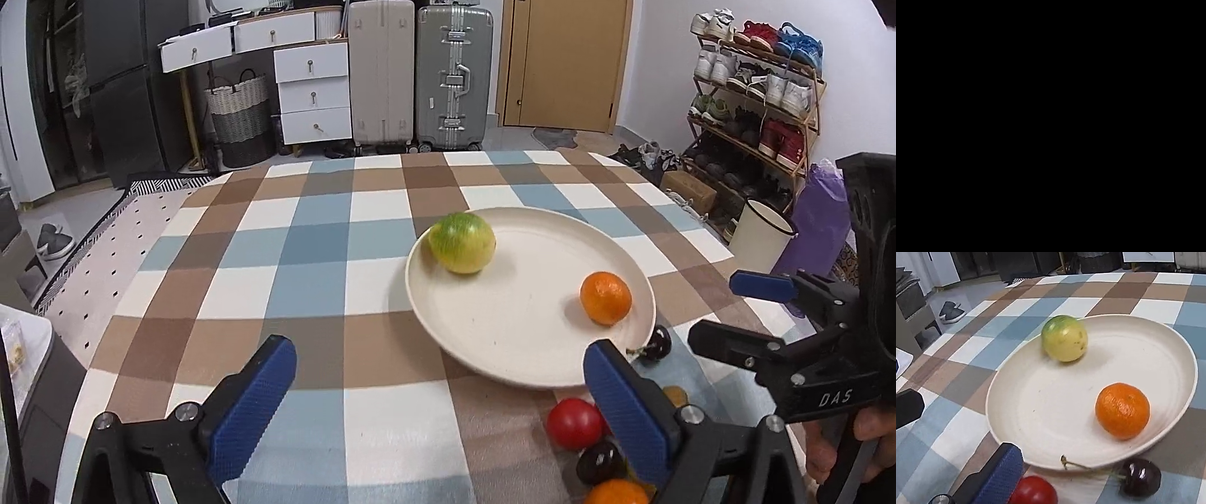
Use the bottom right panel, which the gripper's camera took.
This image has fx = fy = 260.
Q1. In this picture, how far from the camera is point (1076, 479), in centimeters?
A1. About 19.0 cm.

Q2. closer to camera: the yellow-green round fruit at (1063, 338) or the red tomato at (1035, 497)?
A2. The red tomato.

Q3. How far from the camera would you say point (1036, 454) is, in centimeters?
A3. About 20.5 cm.

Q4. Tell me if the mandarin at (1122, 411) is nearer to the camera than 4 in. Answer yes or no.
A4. No.

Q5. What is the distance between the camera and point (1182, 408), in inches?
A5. About 6.7 in.

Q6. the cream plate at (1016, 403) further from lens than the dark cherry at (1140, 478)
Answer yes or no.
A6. Yes.

